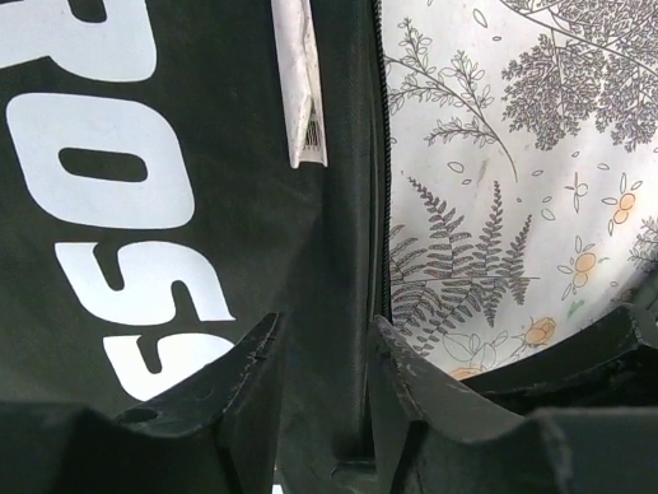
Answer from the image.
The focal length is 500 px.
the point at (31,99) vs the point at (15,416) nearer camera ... The point at (15,416)
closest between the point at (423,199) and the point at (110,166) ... The point at (110,166)
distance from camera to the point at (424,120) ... 0.206 m
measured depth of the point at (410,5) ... 0.188 m
